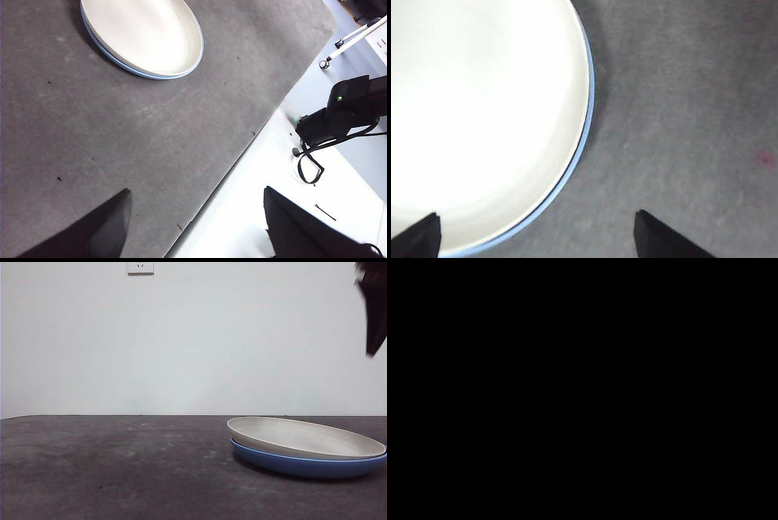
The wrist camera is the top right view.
[INFO] the blue plate at column 586, row 104 distance from fingertips (inches): 4.8
[INFO] the white plate at column 416, row 87 lateral offset relative to the gripper (inches; positive means right): -3.2
[INFO] the white plate at column 416, row 87 ahead of fingertips along the gripper's pointing direction (inches): 6.1
